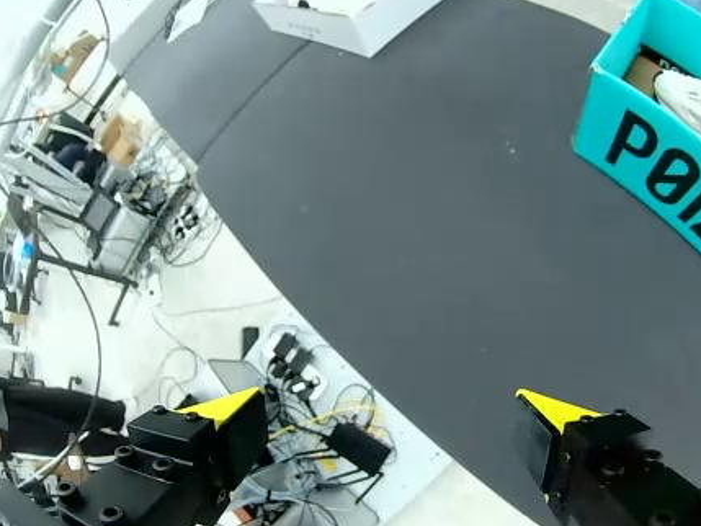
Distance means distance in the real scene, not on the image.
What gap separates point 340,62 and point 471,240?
17.09 inches

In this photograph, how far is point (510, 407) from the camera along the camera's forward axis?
33.4 centimetres

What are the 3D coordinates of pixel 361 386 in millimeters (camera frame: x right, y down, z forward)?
(31, 397, 1068)

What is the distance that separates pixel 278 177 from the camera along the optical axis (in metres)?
0.556

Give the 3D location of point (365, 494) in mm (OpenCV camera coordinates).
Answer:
(26, 728, 917)

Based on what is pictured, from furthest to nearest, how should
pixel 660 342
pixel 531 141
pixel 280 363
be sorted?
pixel 280 363, pixel 531 141, pixel 660 342

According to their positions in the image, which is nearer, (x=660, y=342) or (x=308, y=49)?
(x=660, y=342)

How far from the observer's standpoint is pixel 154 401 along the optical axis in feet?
5.313

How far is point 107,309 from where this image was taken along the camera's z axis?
2.007 meters

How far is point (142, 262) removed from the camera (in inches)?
73.65

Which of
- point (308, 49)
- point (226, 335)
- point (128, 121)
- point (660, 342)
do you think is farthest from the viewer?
point (128, 121)

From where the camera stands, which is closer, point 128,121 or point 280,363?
point 280,363

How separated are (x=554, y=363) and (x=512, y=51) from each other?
48.5 centimetres

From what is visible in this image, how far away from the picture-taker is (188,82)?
827 millimetres

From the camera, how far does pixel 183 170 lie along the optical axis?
5.953 feet

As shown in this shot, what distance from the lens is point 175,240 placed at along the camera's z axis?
1.780m

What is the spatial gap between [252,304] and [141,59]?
4.199 feet

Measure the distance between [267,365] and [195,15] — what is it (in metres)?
1.420

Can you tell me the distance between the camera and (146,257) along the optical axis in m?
1.864

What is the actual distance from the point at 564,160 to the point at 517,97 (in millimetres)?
127

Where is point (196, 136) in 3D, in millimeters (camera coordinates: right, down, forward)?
(-359, -290, 706)

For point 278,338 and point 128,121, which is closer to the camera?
point 278,338

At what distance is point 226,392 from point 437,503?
31.68 inches
